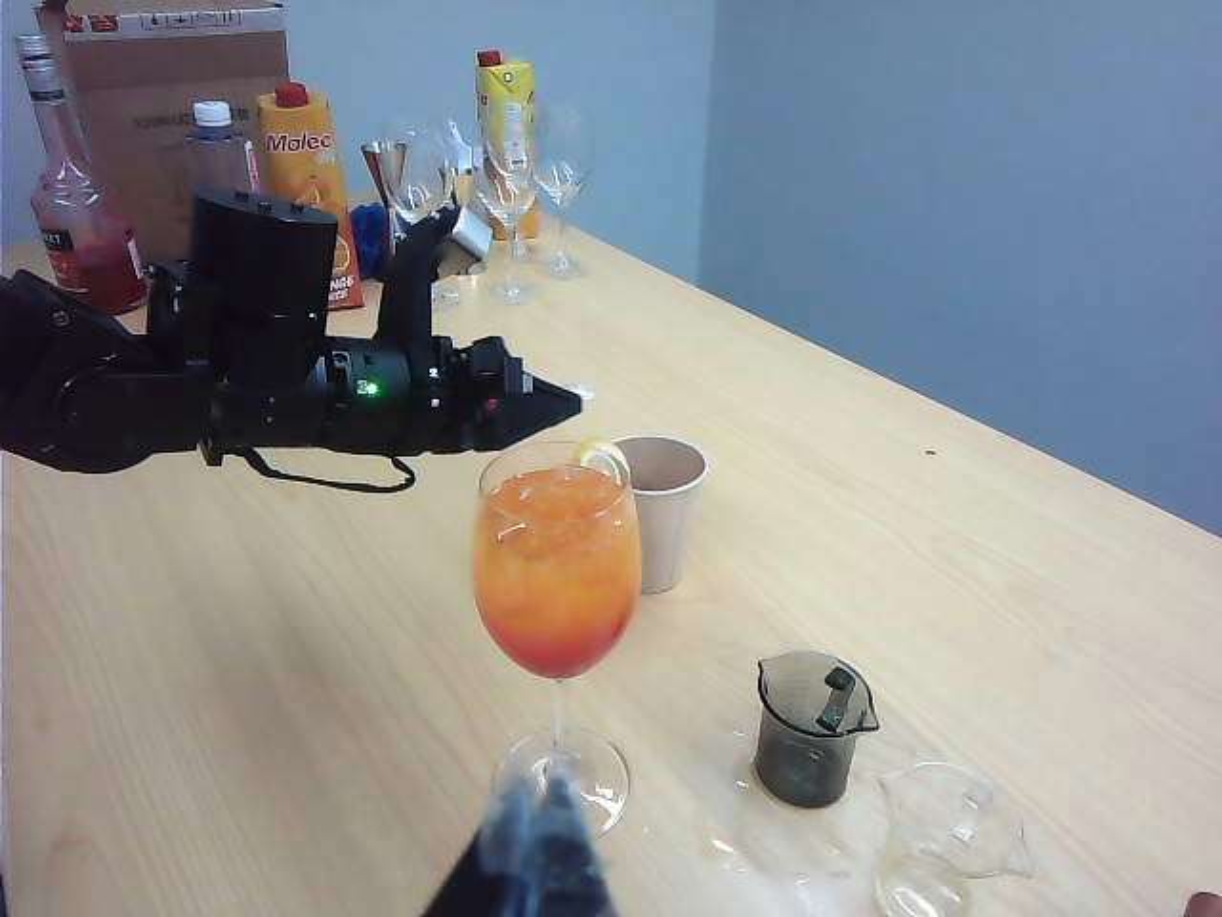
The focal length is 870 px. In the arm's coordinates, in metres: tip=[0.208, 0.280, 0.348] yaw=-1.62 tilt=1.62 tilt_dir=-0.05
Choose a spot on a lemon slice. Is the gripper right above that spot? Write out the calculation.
Lemon slice: pixel (587, 457)
Spot straight below the gripper: below the picture
Gap right in the picture ≈ -0.008 m
Gap up in the picture ≈ 0.283 m
Picture right, in the arm's axes = (cos(yaw), sin(yaw)) = (cos(-1.62), sin(-1.62)) = (-0.049, -0.999)
Picture up, in the arm's axes = (-sin(yaw), cos(yaw)) = (0.999, -0.049)
Move = gap right × picture right + gap up × picture up = -0.008 × (-0.049, -0.999) + 0.283 × (0.999, -0.049) = (0.283, -0.006) m
New position = tip + move = (0.208, 0.280) + (0.283, -0.006) = (0.491, 0.274) m
Distance to move = √(0.283² + (-0.006)²) = 0.283 m
Lined up (within 0.02 m)? 0.283 ≥ 0.02, so no
